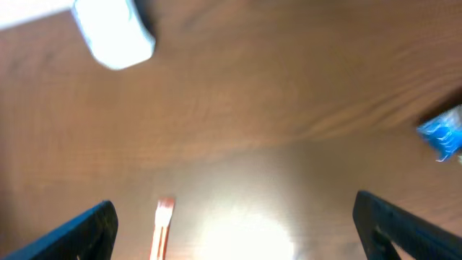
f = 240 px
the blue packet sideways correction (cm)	right by 31.7
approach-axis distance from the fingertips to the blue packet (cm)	24.7
